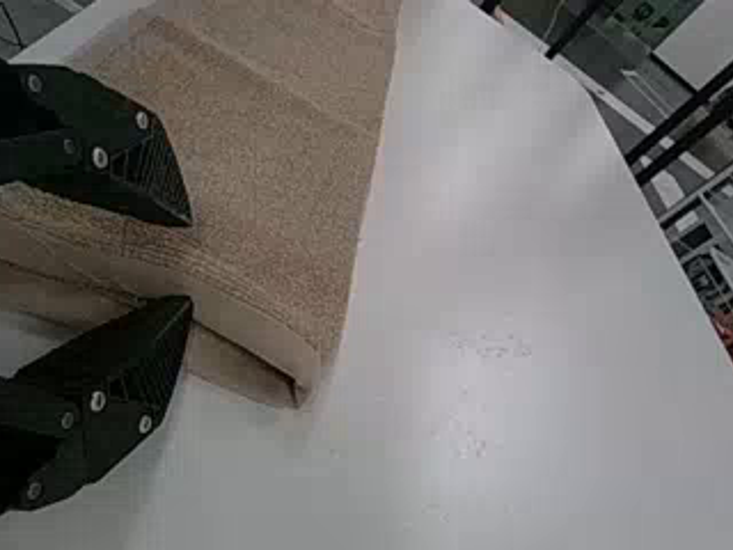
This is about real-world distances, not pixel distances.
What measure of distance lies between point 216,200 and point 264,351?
0.256 feet

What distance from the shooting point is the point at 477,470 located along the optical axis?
22.8cm

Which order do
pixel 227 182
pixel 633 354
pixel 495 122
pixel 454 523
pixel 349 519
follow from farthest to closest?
pixel 495 122 > pixel 633 354 > pixel 227 182 > pixel 454 523 > pixel 349 519

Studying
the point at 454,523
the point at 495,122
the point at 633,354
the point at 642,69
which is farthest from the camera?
the point at 642,69

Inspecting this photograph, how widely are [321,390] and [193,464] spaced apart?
0.06 m

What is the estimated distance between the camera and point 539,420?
10.75 inches

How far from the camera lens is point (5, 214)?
17.5cm

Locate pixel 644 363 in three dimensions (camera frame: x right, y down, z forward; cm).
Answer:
(21.2, 6.7, 37.8)

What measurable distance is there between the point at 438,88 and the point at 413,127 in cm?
11.0

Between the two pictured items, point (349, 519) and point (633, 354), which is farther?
point (633, 354)

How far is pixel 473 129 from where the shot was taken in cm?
47.7

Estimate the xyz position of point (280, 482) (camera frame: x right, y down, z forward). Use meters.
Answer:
(-0.031, 0.074, 0.177)

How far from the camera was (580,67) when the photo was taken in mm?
5603

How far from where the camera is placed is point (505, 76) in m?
0.65

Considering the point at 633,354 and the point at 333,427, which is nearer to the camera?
the point at 333,427

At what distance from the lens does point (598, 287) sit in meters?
0.41

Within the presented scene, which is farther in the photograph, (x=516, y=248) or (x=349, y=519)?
(x=516, y=248)

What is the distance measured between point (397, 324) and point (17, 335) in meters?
0.16

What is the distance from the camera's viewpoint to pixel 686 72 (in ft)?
22.68

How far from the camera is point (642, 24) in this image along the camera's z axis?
288.79 inches

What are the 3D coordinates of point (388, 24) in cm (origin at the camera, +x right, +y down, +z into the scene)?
(2.3, -26.4, 52.0)

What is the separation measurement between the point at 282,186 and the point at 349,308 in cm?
7.5

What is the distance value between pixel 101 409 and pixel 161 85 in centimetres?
19.1
